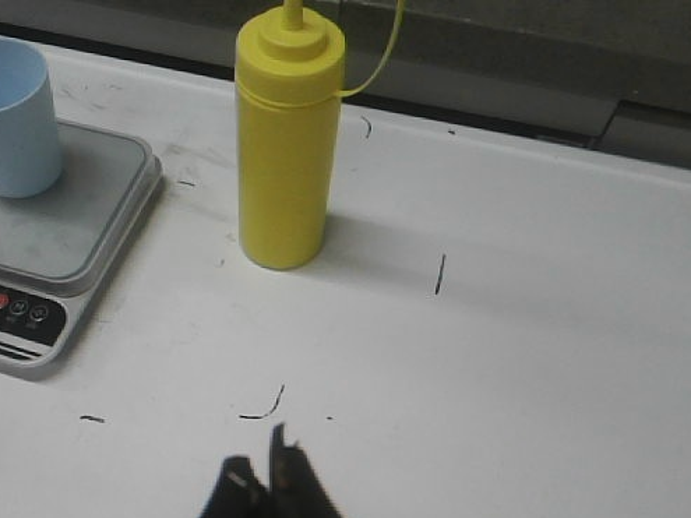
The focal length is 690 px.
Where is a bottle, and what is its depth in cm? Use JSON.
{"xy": [291, 49], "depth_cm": 36.2}
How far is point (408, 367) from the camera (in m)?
0.453
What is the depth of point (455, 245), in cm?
51.4
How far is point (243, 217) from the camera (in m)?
0.475
